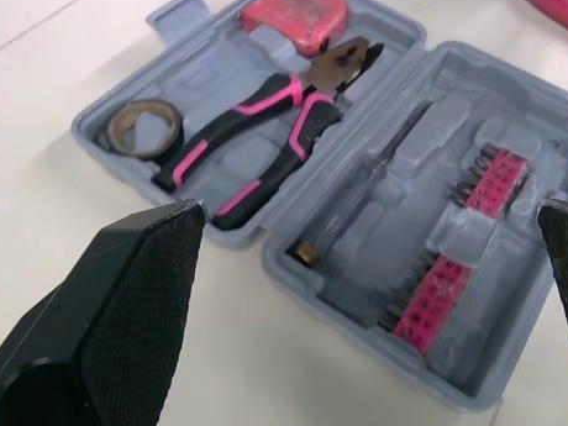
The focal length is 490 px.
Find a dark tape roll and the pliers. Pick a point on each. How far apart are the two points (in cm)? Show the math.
Dark tape roll: at (121, 122), depth ≈ 26.7 cm
Pliers: at (313, 89), depth ≈ 28.4 cm
Gap in the image plane ≈ 10.8 cm
Depth gap = 28.4 − 26.7 = 1.7 cm
Straight-line distance = √(gap in the image plane² + depth gap²) = √(10.8² + 1.7²) = 10.9 cm
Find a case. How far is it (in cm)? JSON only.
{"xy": [485, 101], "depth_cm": 29.0}
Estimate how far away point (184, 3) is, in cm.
29.9
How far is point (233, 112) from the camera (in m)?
0.266
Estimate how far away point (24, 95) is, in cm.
28.2
